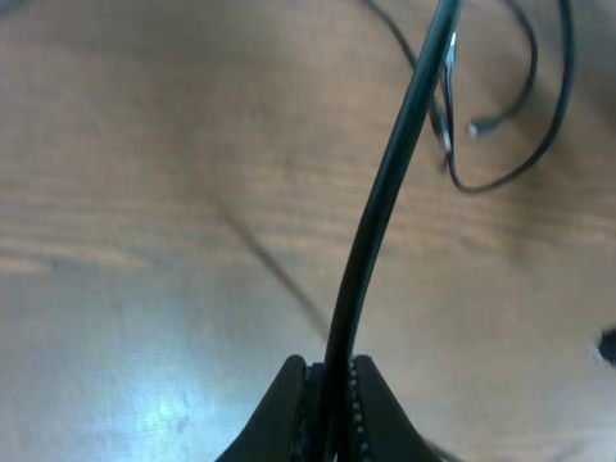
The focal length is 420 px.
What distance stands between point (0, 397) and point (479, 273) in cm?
34.9

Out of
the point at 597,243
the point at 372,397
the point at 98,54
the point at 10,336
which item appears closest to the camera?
the point at 372,397

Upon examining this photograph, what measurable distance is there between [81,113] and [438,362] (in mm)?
319

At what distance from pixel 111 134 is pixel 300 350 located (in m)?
0.199

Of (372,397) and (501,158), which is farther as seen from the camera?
(501,158)

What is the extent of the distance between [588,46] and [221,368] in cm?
44.6

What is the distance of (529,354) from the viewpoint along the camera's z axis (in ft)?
1.169

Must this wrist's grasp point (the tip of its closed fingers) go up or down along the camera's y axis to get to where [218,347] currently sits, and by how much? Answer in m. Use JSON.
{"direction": "down", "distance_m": 0.047}

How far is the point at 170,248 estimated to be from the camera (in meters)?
0.289

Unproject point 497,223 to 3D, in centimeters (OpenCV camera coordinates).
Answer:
(16.5, -0.6, 35.5)

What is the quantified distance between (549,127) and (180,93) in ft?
1.064

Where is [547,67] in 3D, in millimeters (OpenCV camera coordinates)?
(225, -154, 377)

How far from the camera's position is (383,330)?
1.062ft

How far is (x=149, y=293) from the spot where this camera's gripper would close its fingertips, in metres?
0.218

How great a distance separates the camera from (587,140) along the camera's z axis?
385 millimetres

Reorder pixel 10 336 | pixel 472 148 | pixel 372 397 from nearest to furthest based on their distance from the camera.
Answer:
1. pixel 372 397
2. pixel 10 336
3. pixel 472 148

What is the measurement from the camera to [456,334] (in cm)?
33.9

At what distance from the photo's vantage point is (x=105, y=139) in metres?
0.283

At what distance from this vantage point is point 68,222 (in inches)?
10.81

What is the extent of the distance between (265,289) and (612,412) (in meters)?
0.353

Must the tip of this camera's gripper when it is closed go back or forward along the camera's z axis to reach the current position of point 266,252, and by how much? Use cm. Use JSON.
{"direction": "forward", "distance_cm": 20.9}

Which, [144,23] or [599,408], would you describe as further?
[599,408]

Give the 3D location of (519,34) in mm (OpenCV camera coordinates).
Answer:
(194, -181, 371)

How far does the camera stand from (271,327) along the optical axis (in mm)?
303

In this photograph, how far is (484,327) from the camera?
0.346 m

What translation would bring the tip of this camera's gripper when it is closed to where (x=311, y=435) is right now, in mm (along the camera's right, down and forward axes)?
(-4, 4, -19)

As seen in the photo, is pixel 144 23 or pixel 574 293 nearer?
pixel 144 23
